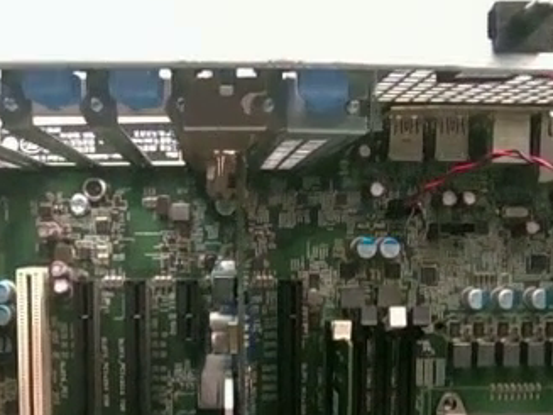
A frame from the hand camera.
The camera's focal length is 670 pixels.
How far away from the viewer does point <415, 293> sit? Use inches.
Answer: Roughly 10.9 in.
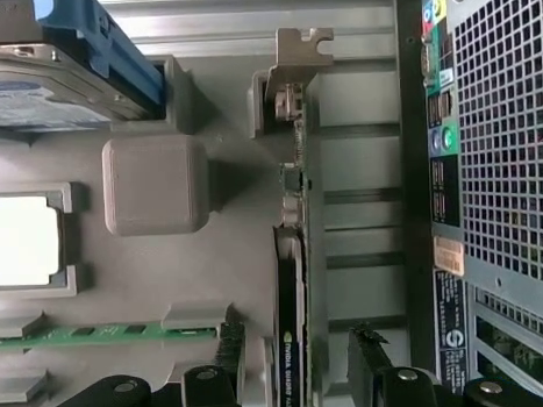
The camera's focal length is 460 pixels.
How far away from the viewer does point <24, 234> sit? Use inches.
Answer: Roughly 10.0 in.
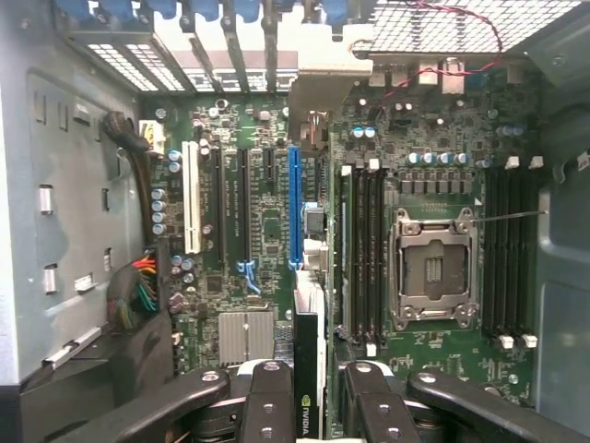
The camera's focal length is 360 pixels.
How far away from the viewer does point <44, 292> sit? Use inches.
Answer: Roughly 6.6 in.
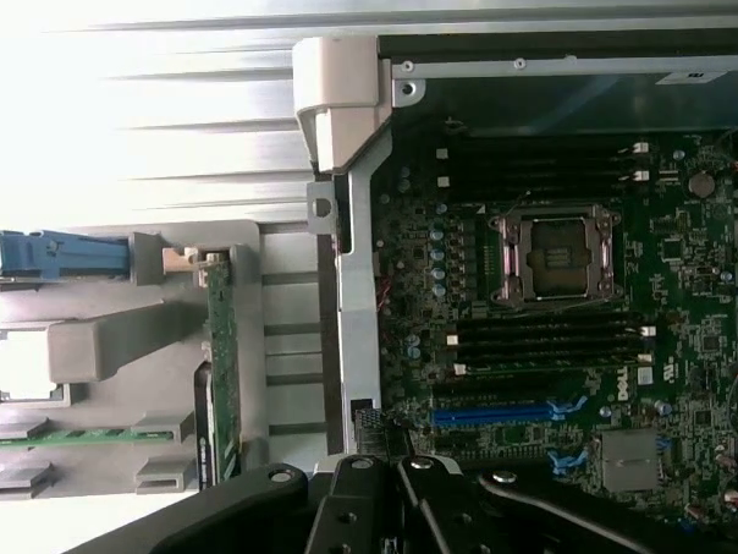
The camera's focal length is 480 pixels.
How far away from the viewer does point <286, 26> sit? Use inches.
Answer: Roughly 14.6 in.
